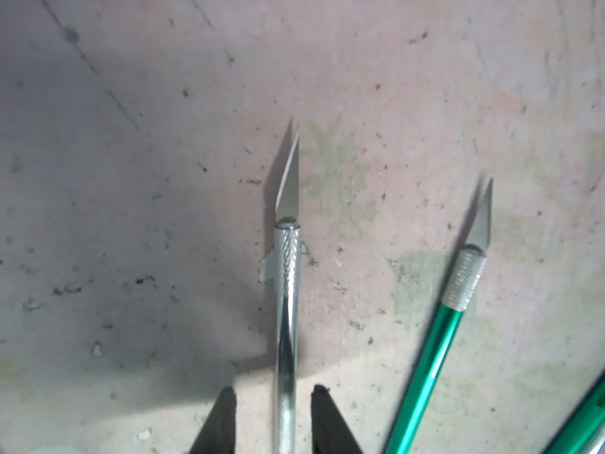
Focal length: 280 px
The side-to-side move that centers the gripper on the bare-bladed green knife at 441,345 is 6.1cm to the right.
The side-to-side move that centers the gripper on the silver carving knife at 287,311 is 0.4cm to the right.
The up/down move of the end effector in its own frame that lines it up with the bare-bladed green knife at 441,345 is 0.7cm up.
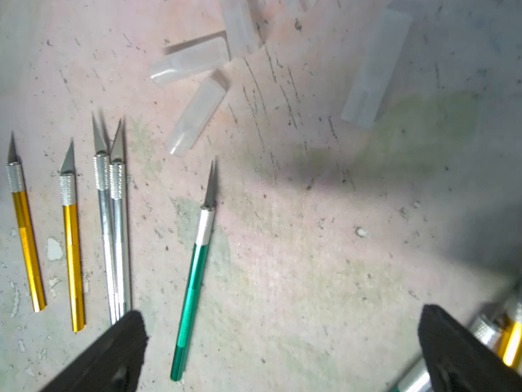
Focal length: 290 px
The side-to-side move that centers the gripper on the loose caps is 4.4cm to the left.
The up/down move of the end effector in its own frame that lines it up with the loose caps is 6.3cm up.
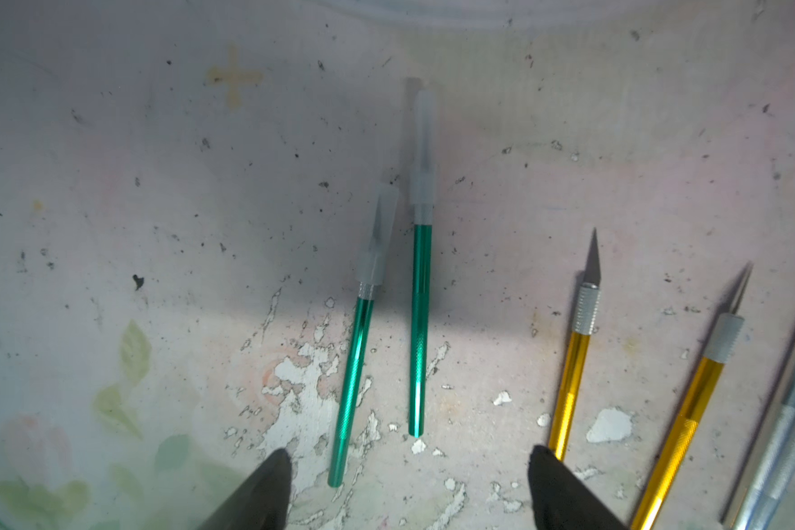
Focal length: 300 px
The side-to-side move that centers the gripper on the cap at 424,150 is 0.6cm to the right.
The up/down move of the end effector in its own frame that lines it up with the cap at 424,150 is 7.5cm up.
